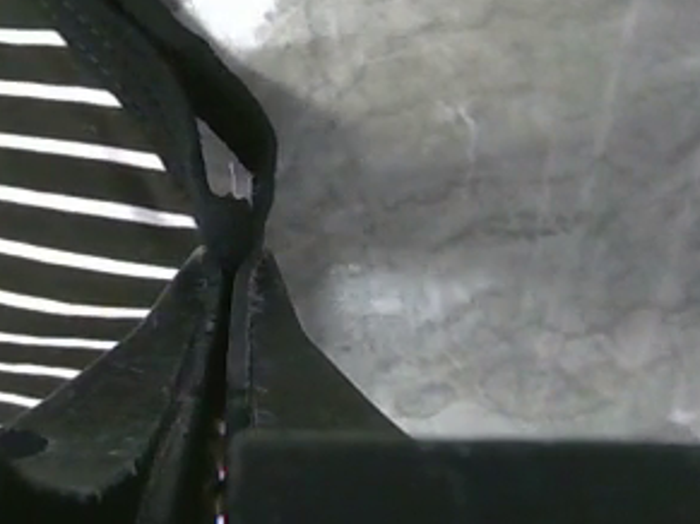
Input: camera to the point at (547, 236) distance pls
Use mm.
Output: 154
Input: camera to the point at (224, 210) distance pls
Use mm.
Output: 162
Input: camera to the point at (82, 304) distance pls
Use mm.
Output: 181
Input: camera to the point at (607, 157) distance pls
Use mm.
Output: 146
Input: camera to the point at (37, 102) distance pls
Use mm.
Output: 163
